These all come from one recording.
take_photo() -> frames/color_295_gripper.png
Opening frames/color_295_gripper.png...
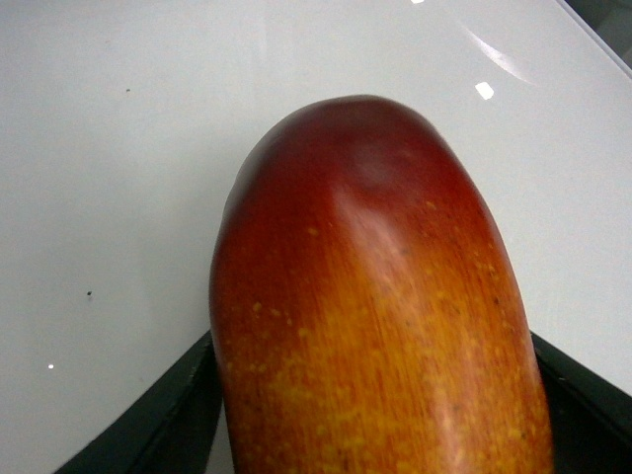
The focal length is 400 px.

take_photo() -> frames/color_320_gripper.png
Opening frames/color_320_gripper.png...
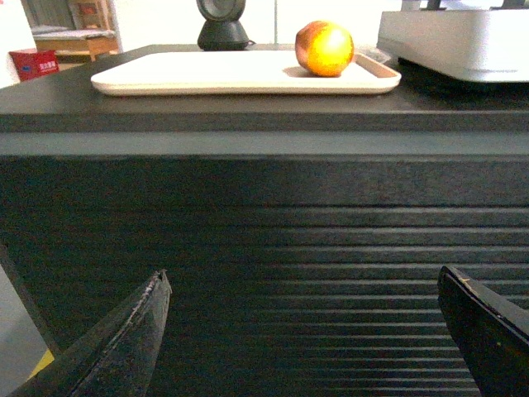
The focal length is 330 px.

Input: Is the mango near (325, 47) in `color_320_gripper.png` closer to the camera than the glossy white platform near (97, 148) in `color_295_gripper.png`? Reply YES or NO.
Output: NO
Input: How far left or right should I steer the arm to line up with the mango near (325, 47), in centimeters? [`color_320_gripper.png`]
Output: 4.9 cm right
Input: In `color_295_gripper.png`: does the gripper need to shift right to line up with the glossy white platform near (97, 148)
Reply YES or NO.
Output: NO
